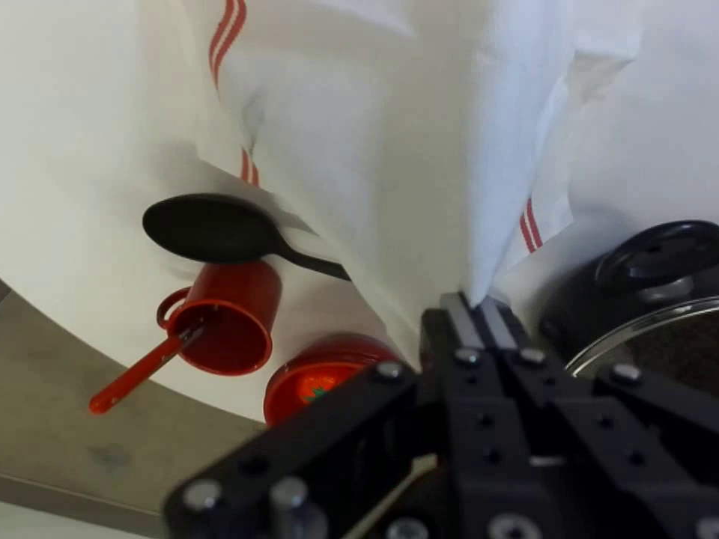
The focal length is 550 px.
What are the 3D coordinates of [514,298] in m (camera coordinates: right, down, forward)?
(0.145, 0.027, 0.512)

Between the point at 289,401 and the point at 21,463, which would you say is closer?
the point at 289,401

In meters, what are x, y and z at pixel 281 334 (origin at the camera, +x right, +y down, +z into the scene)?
(-0.081, 0.067, 0.570)

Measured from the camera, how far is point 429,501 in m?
0.088

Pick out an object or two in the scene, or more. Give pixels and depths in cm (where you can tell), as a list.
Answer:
- black spoon [213, 227]: 46.5 cm
- towel [401, 150]

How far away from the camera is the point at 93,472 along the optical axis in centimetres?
210.4

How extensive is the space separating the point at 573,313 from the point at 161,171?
35.6 cm

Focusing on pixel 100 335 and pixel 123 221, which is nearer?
pixel 123 221

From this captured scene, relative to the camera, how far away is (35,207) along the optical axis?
509mm

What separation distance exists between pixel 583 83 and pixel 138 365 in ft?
1.349

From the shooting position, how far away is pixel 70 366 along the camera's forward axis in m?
1.760

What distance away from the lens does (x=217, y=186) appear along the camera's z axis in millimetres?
474

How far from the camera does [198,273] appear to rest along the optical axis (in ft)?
1.705

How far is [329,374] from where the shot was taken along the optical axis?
1.781 ft

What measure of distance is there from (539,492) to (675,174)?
0.425 meters

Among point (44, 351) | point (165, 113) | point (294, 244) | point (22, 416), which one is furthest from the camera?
point (22, 416)

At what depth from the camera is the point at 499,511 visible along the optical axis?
0.244 ft

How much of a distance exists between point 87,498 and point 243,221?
220.7 cm
